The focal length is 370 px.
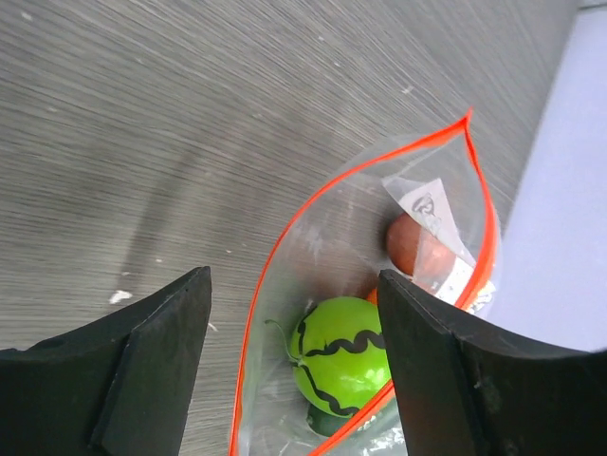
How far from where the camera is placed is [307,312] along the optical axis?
0.300 metres

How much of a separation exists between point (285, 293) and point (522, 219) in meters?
0.476

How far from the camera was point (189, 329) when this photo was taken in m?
0.120

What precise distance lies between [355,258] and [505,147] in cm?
30.2

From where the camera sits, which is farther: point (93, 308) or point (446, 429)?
point (93, 308)

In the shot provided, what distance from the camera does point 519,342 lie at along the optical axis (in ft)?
0.246

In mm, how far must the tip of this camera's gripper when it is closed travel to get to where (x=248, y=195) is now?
101

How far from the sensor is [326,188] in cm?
27.9

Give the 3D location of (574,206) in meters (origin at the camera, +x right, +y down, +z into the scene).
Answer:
(0.408, -0.038, 0.545)

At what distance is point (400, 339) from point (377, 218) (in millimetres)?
225

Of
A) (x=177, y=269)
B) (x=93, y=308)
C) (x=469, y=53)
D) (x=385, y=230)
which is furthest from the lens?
(x=469, y=53)

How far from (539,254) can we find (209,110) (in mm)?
560

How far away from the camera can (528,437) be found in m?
0.058

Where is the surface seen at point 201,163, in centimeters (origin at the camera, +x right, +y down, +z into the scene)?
(-5.5, -3.9, 21.1)

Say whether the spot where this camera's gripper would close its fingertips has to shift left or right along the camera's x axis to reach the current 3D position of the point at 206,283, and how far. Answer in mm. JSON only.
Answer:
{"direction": "left", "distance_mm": 33}

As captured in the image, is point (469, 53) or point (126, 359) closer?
point (126, 359)

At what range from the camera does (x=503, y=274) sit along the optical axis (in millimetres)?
593

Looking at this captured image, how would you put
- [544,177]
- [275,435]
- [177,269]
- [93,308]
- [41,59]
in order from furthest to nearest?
1. [544,177]
2. [275,435]
3. [177,269]
4. [93,308]
5. [41,59]

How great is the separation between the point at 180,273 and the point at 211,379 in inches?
3.26

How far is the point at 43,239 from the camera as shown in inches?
6.64

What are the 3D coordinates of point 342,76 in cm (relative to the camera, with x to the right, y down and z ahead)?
(3.2, -11.2, 26.7)

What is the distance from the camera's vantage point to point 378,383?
236mm

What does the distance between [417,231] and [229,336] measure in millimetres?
171

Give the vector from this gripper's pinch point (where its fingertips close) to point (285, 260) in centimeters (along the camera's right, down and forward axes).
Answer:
(-0.8, 0.3, 12.2)

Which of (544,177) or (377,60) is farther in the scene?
(544,177)

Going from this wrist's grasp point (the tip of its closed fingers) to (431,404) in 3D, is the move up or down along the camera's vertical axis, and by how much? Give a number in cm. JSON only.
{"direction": "down", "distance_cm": 2.4}

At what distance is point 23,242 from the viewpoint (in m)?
0.164
